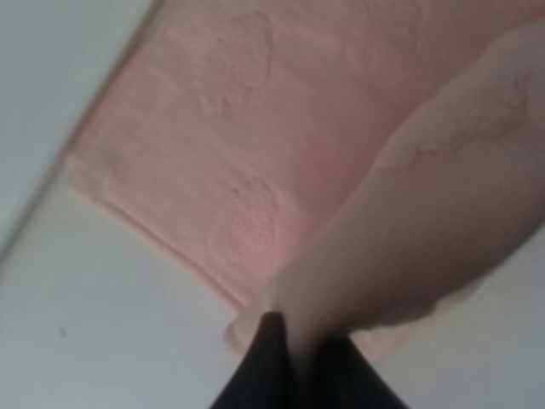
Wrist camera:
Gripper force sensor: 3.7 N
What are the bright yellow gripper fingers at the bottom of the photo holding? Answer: The gripper fingers are black, not bright yellow, and they are holding part of a cloth.
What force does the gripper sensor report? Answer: 3.7 N
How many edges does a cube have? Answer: A cube has twelve edges.
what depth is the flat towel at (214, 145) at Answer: 20.5 cm
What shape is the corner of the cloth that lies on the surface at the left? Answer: It is roughly a right angle with a slightly rounded tip.
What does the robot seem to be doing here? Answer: Lifting or folding a towel
